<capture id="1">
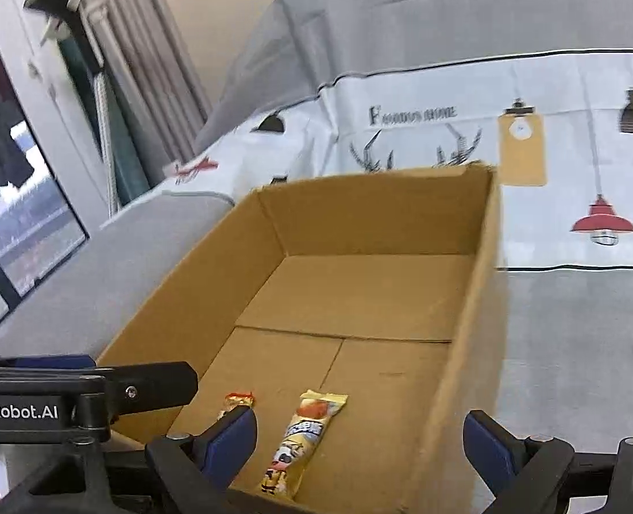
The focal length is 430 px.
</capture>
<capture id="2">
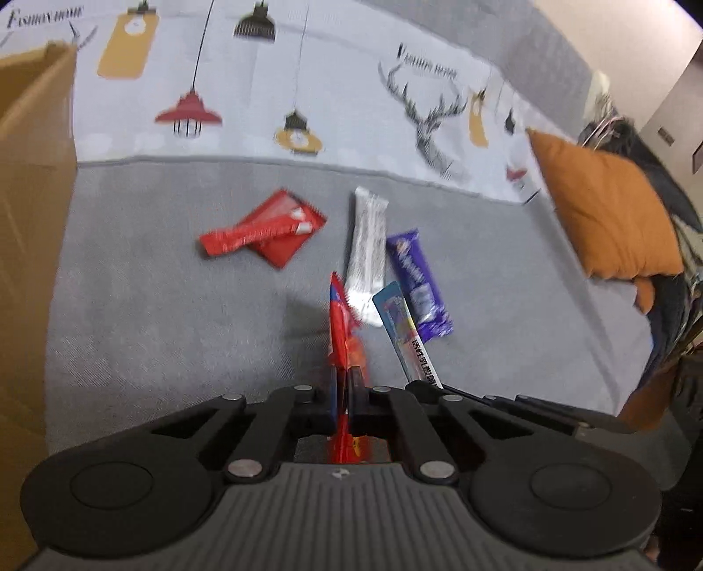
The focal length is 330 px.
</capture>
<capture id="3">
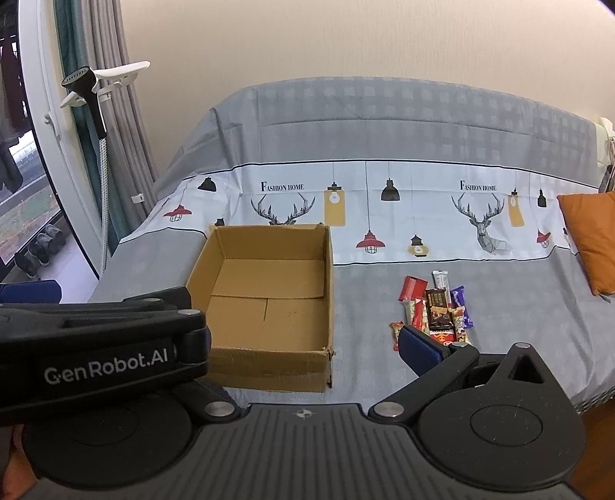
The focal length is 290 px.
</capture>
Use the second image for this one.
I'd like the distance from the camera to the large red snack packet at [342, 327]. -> Around 7.2 in.
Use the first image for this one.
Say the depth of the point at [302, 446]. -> I'd estimate 11.1 in.
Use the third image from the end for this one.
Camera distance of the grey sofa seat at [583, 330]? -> I'd say 13.3 in.
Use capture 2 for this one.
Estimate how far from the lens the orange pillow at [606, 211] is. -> It's roughly 22.8 in from the lens.
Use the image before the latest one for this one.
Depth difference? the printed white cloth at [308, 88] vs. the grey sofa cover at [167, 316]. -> Close to 7.1 in.
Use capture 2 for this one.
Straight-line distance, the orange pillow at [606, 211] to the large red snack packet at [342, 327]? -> Just about 30.5 in.
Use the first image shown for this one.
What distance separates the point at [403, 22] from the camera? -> Maybe 23.1 in.
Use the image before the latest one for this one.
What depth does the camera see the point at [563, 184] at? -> It's about 24.7 in away.
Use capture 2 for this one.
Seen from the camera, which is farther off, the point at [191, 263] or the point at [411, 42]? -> The point at [411, 42] is deeper.
